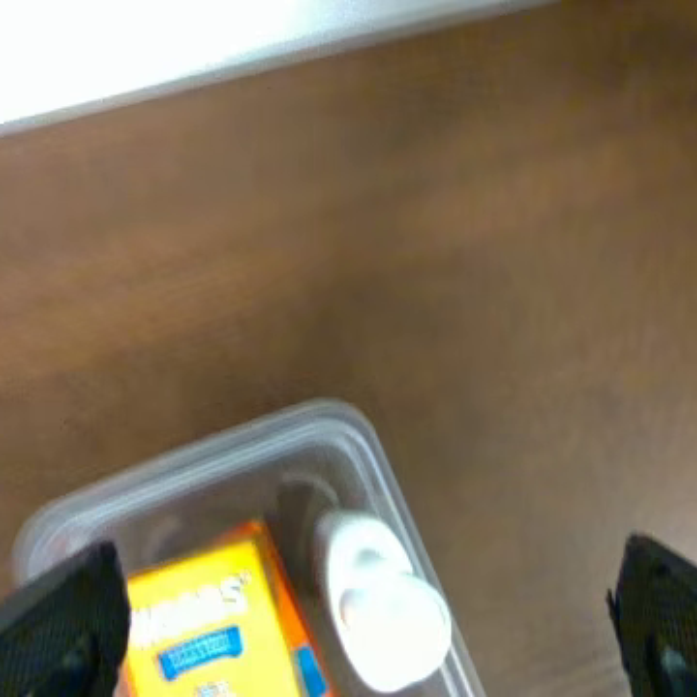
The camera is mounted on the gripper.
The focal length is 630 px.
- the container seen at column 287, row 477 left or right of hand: left
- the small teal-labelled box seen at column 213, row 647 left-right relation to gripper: left
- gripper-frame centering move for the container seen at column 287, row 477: left: 1.9 in; down: 5.1 in
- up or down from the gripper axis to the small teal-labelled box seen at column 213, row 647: down
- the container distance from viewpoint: 12.8 in
